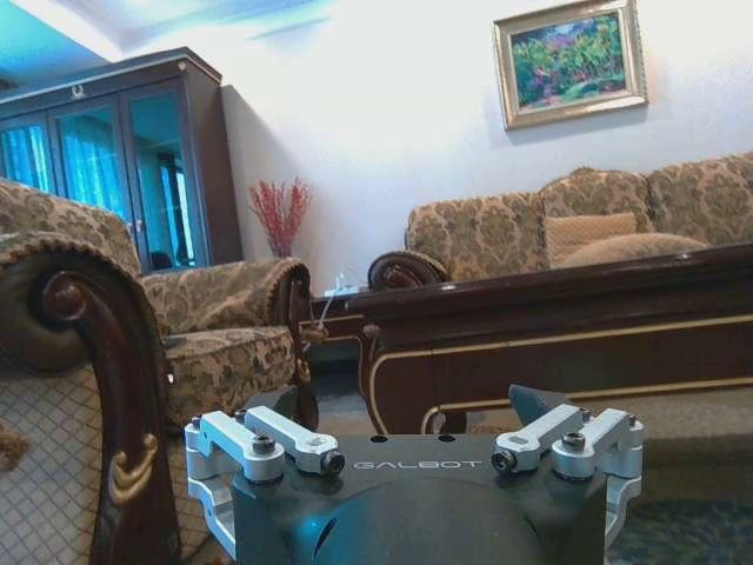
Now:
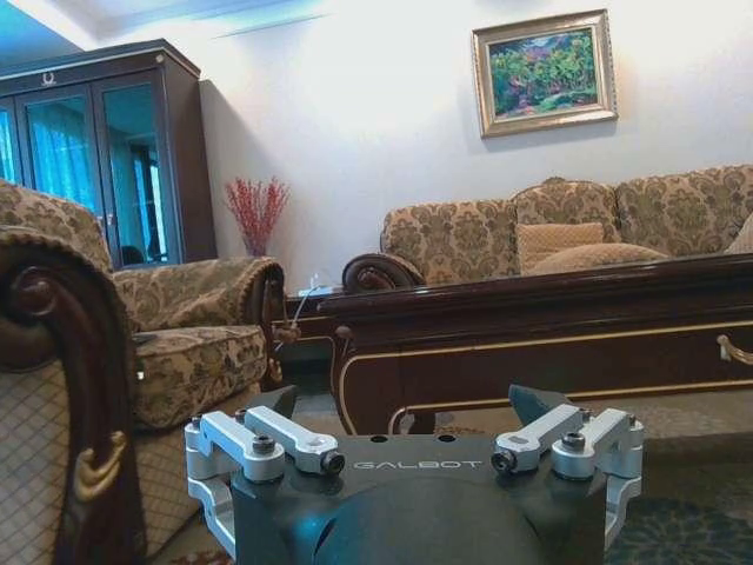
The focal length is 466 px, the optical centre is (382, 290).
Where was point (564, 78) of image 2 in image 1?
[590, 65]
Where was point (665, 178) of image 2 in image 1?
[701, 164]
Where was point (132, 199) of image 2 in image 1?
[160, 205]
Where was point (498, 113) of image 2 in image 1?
[522, 104]
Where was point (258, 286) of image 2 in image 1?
[284, 287]
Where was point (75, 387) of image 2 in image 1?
[107, 391]
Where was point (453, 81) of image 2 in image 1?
[475, 74]
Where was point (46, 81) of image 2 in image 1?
[76, 94]
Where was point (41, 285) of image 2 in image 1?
[72, 290]
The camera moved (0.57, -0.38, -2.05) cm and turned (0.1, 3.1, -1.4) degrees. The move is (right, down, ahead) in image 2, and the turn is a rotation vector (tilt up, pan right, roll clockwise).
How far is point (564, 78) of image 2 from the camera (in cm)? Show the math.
In image 1: (590, 65)
Lens distortion: small
With the camera's turn undone = (590, 65) rotated by (-0.1, -3.1, 1.4) degrees = (566, 76)
Parallax in x = 566 - 564 = 2 px, too small to triangulate
Depth by eye ≈ 278.9 cm
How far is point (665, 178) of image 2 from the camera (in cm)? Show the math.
In image 1: (701, 164)
Lens distortion: small
With the camera's turn undone = (701, 164) rotated by (-0.1, -3.1, 1.4) degrees = (668, 176)
Parallax in x = 668 - 665 = 3 px, too small to triangulate
Depth by eye ≈ 249.0 cm
